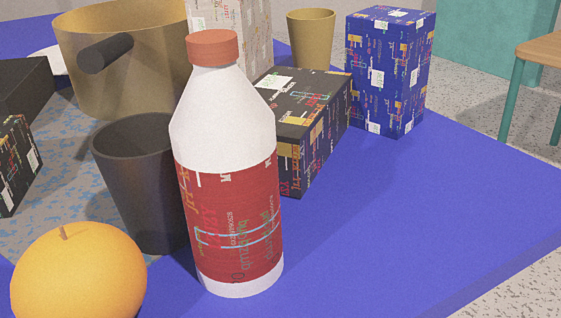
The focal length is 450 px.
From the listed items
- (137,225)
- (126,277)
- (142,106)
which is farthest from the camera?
(142,106)

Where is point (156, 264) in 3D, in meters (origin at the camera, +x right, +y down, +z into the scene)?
(-0.099, 0.084, 0.360)

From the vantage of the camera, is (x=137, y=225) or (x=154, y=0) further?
(x=154, y=0)

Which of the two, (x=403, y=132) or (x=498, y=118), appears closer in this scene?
(x=403, y=132)

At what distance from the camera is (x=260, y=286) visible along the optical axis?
1.073ft

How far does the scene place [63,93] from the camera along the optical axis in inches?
26.70

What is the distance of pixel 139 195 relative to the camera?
325mm

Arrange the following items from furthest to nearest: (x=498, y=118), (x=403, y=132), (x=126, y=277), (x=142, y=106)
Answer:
(x=498, y=118) → (x=142, y=106) → (x=403, y=132) → (x=126, y=277)

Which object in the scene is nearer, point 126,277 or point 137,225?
point 126,277

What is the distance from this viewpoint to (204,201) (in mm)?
284

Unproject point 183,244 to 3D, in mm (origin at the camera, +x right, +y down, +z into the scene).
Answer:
(-80, 70, 371)

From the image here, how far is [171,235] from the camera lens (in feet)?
1.171

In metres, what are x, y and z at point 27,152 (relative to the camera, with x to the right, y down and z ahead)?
(-0.260, -0.007, 0.464)

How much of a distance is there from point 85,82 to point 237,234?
0.375 m

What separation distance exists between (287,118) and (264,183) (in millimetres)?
144

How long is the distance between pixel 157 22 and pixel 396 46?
0.409 meters

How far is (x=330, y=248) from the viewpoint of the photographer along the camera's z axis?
0.366 m

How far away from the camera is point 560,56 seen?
4.062 feet

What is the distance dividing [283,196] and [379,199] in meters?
0.090

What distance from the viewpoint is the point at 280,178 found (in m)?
0.419

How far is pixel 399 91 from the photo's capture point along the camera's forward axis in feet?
1.582

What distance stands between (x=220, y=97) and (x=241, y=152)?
0.112 feet

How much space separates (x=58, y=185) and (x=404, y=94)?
0.374 metres
